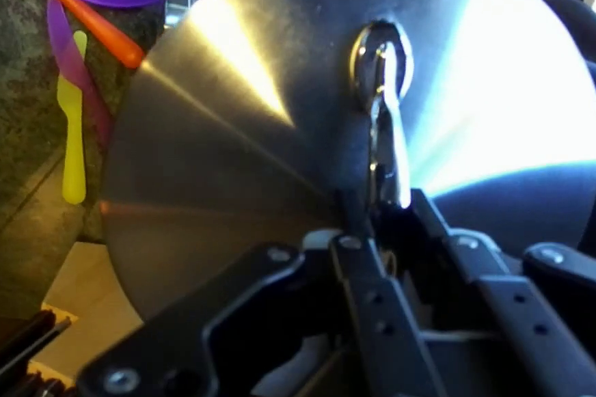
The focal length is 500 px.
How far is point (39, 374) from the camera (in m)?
0.370
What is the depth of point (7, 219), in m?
0.518
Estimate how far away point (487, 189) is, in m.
0.178
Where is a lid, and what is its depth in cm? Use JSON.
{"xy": [239, 142], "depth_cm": 16.5}
